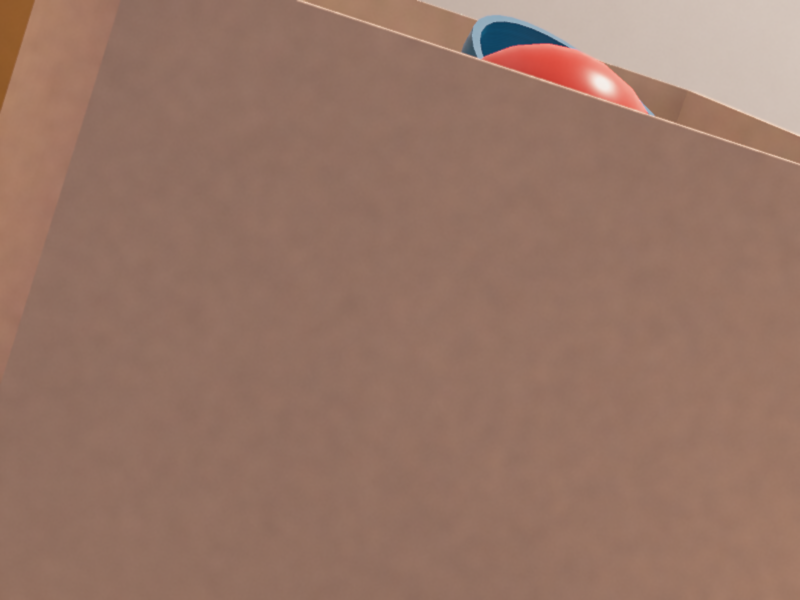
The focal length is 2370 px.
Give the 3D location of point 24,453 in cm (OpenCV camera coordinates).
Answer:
(-8.6, 3.5, 54.2)

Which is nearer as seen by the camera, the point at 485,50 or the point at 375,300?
the point at 375,300

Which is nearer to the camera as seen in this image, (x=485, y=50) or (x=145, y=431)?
(x=145, y=431)

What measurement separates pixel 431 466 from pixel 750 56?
2.954 metres

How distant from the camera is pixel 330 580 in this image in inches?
22.08

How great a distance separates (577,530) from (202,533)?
90 millimetres

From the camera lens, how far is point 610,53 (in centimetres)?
354.3

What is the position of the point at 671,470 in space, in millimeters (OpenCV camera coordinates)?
(65, 41, 570)

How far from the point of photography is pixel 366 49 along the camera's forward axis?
53.6 cm

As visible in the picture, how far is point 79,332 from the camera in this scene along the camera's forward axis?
21.19 inches

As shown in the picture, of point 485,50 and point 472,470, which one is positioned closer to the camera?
point 472,470

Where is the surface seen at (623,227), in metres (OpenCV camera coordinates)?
(0.052, -0.017, 0.555)

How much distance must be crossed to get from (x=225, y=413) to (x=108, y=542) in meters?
0.041

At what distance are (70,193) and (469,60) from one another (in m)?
0.096

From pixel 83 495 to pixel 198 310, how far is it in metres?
0.051

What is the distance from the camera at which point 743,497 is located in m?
0.575

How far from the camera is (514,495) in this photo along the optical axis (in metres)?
0.565

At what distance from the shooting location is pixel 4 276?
62.5cm

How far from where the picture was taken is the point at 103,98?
1.733 ft

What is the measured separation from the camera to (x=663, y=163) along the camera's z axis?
1.817ft

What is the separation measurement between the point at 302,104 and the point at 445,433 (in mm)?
86
